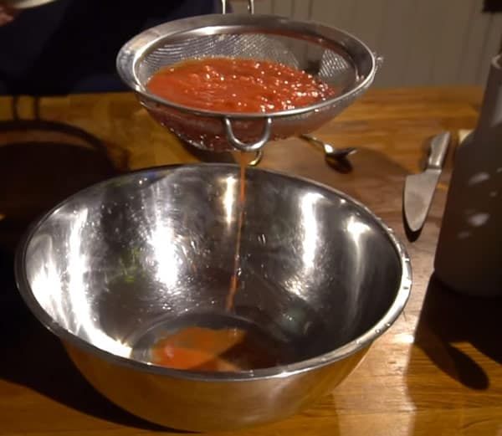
3D dist the metal knife at (424, 184) to the bowl rim at (218, 377) (inches):
15.6
more distant of point (320, 364) / the strainer mesh screen:
strainer mesh screen
the metal mesh strainer z distance from camera (inches):
42.3
